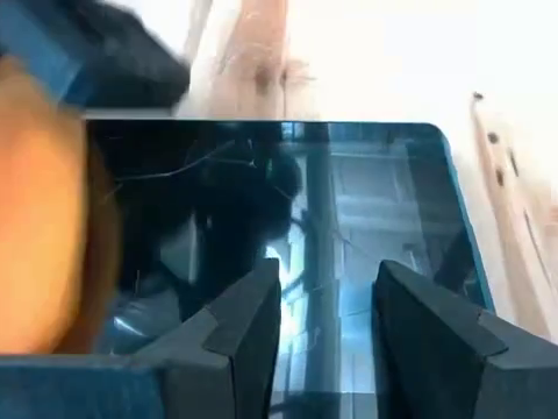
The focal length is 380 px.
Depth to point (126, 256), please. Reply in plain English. Seen from the camera, point (126, 256) lies at a depth of 12.5 centimeters.
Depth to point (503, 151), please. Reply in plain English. Seen from the camera, point (503, 151) lies at a depth of 14.5 centimeters.
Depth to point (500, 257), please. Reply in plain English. Seen from the camera, point (500, 257) lies at a depth of 12.0 centimeters.
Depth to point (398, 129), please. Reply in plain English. Seen from the camera, point (398, 129) lies at a depth of 14.9 centimeters.
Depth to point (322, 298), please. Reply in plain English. Seen from the camera, point (322, 298) lies at a depth of 11.4 centimeters.
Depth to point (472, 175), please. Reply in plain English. Seen from the camera, point (472, 175) lies at a depth of 13.9 centimeters.
